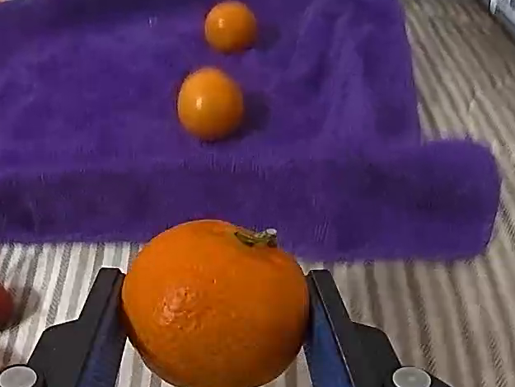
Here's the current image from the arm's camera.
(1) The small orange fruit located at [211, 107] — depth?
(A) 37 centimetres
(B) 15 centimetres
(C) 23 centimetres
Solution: C
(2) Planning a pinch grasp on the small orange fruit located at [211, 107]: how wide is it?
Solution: 3 centimetres
